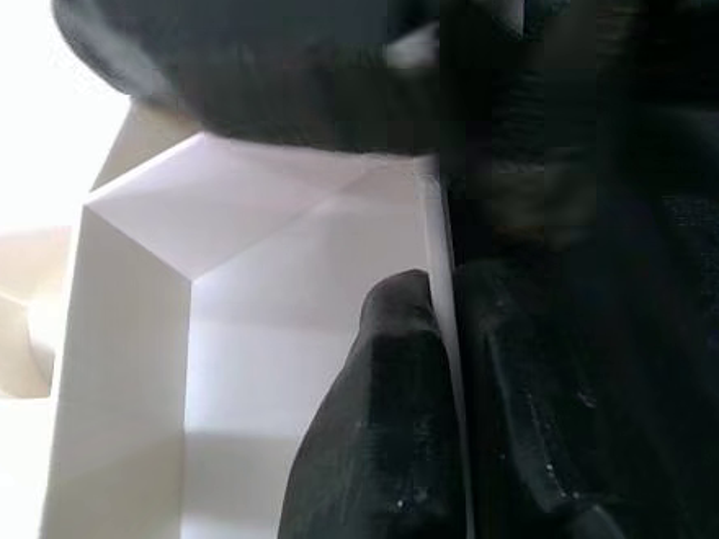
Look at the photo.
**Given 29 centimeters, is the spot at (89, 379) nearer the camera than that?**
yes

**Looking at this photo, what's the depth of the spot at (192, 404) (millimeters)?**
about 149 millimeters

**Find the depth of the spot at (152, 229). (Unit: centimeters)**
about 14.7 centimeters

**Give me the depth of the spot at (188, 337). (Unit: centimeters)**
about 15.7 centimeters

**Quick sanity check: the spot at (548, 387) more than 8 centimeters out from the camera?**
no

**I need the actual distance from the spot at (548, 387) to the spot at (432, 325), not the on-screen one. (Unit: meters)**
about 0.018 meters

